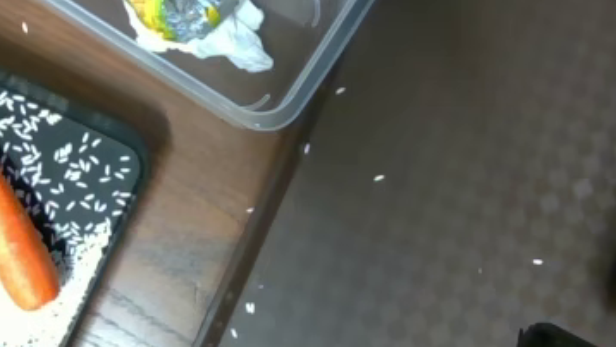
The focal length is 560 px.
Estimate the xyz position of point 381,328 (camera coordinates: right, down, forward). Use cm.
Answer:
(4.4, 9.7, 35.9)

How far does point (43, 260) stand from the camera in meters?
0.316

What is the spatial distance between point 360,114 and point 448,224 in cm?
9.0

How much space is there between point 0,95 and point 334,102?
0.211 m

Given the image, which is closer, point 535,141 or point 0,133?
point 0,133

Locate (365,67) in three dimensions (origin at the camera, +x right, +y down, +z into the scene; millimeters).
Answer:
(36, -69, 369)

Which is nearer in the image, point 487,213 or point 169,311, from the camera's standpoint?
point 169,311

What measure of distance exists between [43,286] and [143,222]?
2.71 inches

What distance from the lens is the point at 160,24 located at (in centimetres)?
29.0

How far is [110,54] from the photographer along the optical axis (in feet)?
1.145

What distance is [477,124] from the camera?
0.379m

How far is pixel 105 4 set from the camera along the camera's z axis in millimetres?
347

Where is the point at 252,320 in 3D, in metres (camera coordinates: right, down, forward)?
(-0.036, 0.091, 0.347)

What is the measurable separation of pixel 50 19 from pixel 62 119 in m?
0.068

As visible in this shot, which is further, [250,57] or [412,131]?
[412,131]

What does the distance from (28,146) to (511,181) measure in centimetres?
31.0

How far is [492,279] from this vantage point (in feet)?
1.221

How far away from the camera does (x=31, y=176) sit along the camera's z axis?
1.085 ft

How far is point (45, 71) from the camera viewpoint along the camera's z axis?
34.2 cm

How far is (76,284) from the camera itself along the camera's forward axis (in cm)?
33.2

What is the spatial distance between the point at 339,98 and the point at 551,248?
168 mm
